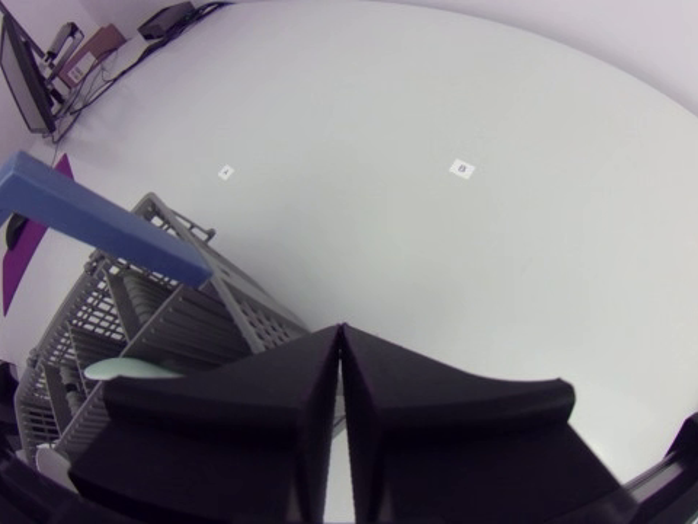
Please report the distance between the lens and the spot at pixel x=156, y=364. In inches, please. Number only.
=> 5.5
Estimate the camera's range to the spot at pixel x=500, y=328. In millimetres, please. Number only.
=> 198
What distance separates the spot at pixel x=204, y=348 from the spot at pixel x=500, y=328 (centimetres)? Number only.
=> 18.0
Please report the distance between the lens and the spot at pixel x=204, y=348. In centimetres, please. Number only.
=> 15.9
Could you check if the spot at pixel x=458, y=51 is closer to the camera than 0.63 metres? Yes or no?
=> Yes.
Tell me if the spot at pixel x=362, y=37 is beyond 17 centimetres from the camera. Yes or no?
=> Yes.
